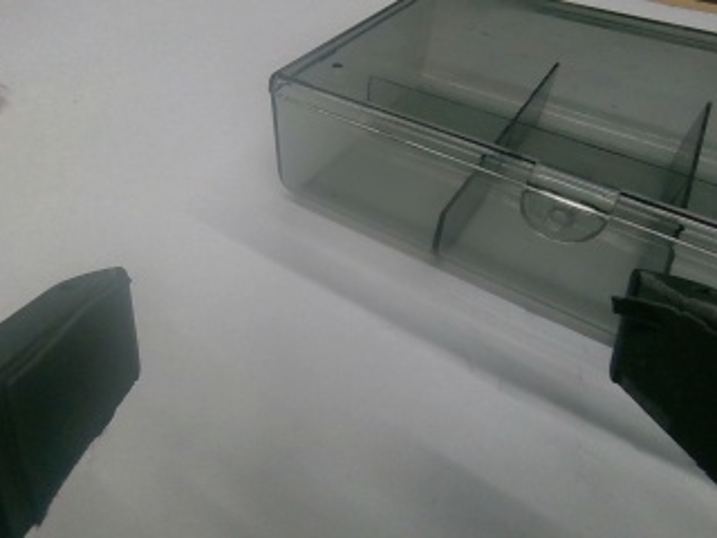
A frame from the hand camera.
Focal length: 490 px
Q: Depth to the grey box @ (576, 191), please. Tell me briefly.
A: 116 mm, roughly.
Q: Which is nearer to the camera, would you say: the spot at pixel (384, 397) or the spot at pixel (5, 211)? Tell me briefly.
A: The spot at pixel (384, 397), I think.
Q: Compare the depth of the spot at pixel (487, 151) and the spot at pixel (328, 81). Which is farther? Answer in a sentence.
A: The spot at pixel (328, 81) is further away.
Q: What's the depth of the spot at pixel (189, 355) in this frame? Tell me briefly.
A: About 134 mm.
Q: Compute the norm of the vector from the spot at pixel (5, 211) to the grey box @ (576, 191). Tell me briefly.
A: roughly 185 mm
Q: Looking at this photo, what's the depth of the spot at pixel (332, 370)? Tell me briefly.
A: Roughly 134 mm from the viewpoint.
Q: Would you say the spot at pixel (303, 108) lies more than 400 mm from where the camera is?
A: No
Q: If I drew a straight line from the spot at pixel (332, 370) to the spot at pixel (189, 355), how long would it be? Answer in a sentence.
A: It's about 40 mm.
